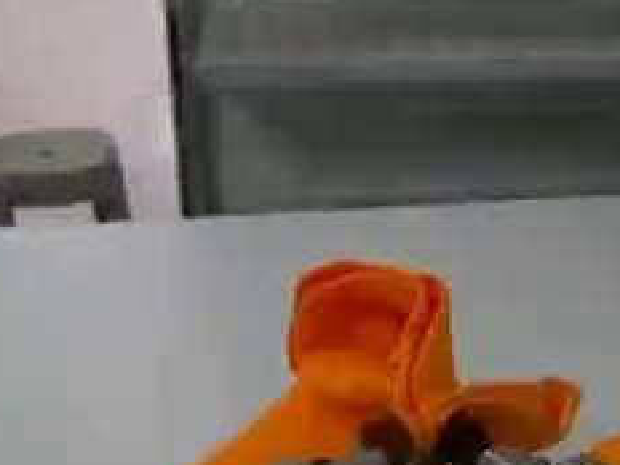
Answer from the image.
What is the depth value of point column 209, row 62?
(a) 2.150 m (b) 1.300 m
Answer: (b)
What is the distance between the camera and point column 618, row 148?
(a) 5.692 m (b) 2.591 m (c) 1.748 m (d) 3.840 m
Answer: (c)
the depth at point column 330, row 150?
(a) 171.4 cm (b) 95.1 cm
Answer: (a)
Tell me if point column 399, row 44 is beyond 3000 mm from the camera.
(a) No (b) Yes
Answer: (a)
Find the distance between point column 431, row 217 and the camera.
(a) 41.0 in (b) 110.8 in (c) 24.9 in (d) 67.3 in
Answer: (c)
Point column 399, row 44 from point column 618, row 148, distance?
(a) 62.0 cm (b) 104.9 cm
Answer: (a)
